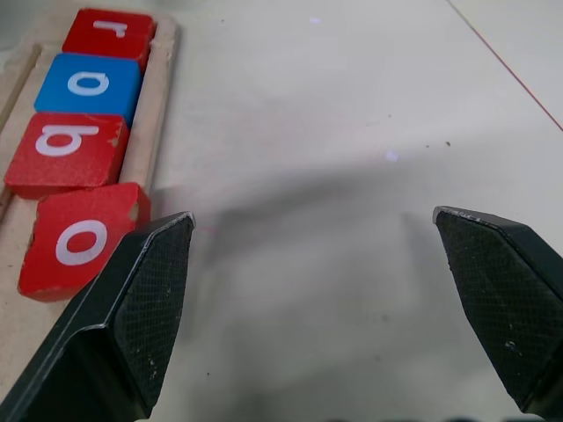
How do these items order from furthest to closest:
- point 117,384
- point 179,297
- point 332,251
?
point 332,251
point 179,297
point 117,384

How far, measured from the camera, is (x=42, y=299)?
90 mm

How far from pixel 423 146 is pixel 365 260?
63 mm

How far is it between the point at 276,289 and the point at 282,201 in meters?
0.03

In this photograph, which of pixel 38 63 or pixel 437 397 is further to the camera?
pixel 38 63

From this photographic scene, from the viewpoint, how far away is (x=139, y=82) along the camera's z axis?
142mm

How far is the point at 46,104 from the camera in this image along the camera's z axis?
0.12 meters

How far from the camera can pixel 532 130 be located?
0.16m

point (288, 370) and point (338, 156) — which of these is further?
point (338, 156)

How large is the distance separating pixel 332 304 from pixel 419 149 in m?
0.08

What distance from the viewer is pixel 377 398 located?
0.10m

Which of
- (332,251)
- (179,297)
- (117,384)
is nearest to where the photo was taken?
(117,384)

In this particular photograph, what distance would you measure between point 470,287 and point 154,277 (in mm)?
75

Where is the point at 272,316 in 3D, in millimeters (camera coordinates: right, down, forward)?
(-1, 32, 106)

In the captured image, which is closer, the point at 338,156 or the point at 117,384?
the point at 117,384

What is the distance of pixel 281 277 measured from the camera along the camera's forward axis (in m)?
0.11

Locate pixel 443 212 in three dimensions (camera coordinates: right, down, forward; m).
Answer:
(0.048, 0.000, 0.099)

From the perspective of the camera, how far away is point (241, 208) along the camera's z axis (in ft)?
0.41

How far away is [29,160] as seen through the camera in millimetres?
110

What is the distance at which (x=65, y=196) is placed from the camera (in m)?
0.10

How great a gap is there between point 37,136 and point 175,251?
0.237 feet

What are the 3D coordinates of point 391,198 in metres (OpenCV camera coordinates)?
(0.044, -0.005, 0.133)
